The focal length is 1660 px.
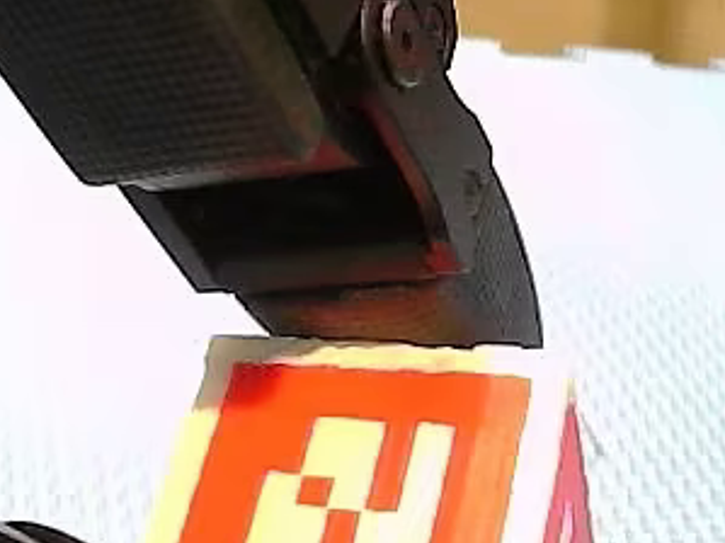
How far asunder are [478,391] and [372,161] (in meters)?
0.023

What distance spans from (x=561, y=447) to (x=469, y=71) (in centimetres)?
38.4

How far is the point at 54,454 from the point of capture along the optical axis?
0.287 m

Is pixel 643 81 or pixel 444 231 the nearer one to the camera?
pixel 444 231

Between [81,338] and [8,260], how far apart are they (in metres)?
0.040

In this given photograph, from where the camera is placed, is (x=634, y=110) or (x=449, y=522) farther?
(x=634, y=110)

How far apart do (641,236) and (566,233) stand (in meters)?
0.019

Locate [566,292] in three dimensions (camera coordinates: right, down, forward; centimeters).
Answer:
(4.6, 0.5, 37.1)

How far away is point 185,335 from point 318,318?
0.191m

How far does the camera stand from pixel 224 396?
0.145m

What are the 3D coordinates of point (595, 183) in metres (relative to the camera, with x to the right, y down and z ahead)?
(0.062, -0.024, 0.437)

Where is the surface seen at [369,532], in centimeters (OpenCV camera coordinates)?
(0.1, 2.1, 13.2)

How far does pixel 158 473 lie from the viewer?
286 mm

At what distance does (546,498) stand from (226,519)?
26 mm

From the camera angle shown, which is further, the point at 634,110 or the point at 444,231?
the point at 634,110

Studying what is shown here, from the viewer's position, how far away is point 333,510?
134 millimetres

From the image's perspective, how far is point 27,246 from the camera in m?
0.367

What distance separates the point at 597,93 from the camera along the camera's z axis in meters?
0.509

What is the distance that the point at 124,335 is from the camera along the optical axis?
13.06 inches

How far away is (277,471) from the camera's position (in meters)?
0.138

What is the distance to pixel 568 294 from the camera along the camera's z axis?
37.1 cm
